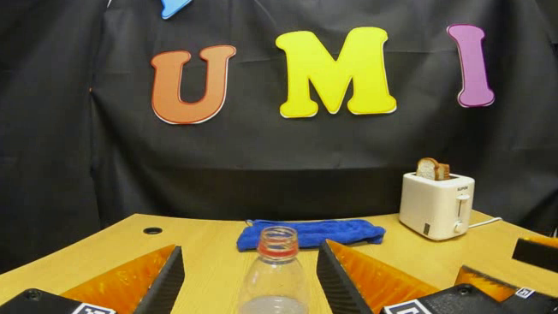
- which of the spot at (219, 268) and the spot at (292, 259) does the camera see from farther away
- The spot at (219, 268) sits farther back.
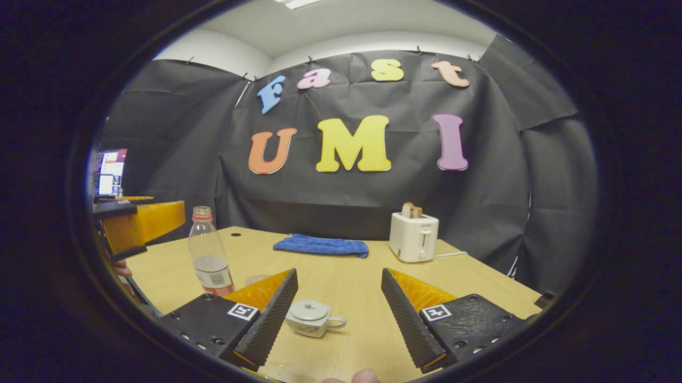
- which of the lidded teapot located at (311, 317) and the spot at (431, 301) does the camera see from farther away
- The lidded teapot located at (311, 317) sits farther back.
